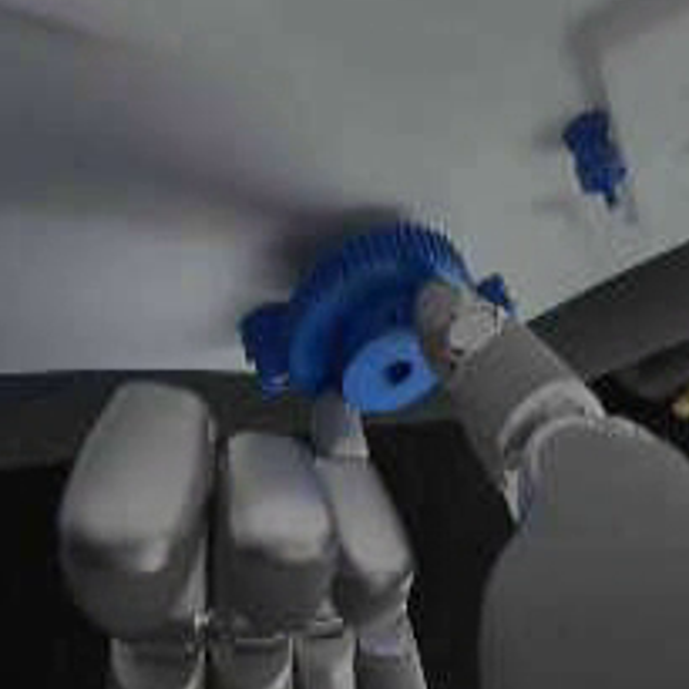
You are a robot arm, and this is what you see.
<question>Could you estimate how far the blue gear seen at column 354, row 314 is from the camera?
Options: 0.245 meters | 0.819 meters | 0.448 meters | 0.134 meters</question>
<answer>0.134 meters</answer>
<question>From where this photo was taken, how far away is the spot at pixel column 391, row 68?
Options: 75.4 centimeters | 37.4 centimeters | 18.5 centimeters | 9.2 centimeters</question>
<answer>9.2 centimeters</answer>
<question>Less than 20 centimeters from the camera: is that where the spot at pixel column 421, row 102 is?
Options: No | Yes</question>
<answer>Yes</answer>
